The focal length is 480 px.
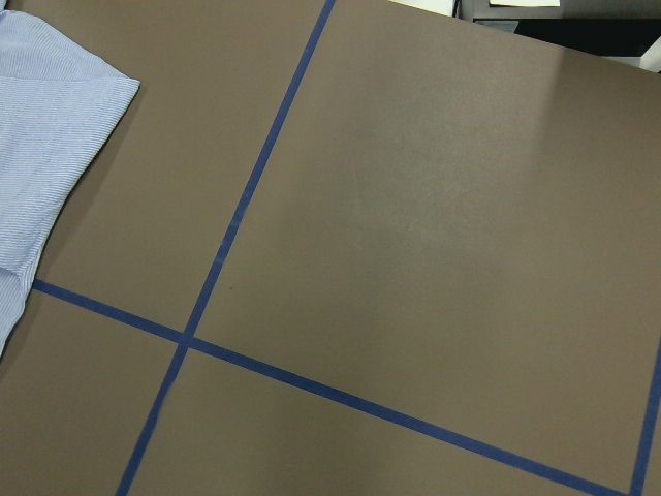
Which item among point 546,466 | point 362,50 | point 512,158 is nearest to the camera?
point 546,466

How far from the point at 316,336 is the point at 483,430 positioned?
162mm

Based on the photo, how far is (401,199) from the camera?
456 millimetres

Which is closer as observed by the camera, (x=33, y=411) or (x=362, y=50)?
(x=33, y=411)

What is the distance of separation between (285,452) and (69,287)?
25.0 cm

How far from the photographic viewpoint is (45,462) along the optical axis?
409 mm

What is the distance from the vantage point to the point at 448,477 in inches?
15.56

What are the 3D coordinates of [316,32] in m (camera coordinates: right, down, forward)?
(-0.016, -0.226, 0.505)

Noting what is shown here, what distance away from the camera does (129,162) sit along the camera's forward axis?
1.565 ft

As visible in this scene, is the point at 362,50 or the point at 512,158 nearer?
the point at 512,158

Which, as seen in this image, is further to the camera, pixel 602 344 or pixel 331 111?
pixel 331 111

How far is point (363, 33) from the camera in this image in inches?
19.77

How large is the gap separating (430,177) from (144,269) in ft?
0.936

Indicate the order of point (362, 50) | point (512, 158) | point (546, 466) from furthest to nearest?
1. point (362, 50)
2. point (512, 158)
3. point (546, 466)

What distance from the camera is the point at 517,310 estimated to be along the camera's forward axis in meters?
0.427

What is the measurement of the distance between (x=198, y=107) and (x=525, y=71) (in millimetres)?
334

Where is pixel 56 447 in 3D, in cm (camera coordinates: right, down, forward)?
(-23.8, 17.4, 41.2)

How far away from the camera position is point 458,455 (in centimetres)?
39.9

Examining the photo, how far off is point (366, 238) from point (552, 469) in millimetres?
250

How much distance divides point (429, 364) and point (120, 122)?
38.6cm

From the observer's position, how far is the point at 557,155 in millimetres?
461

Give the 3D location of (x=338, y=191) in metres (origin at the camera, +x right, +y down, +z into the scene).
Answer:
(0.006, -0.053, 0.461)

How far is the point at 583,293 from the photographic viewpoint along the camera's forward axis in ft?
1.404
